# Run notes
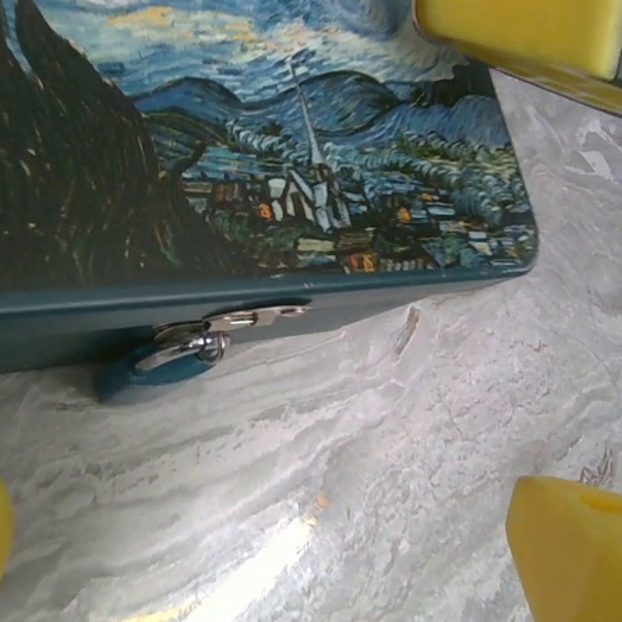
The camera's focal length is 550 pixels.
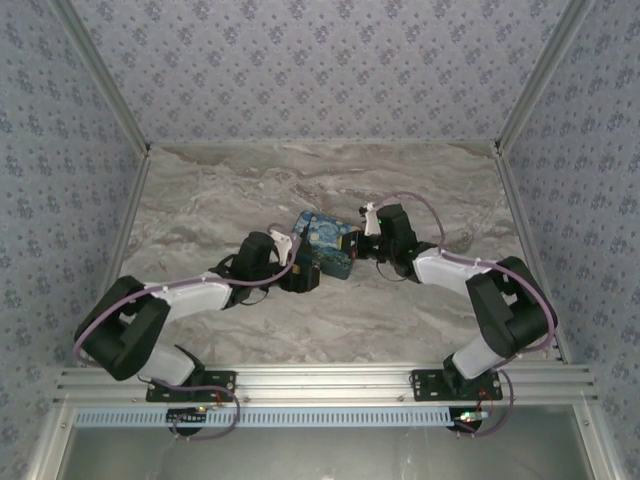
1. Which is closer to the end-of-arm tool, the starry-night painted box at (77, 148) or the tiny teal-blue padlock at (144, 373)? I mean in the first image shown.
tiny teal-blue padlock
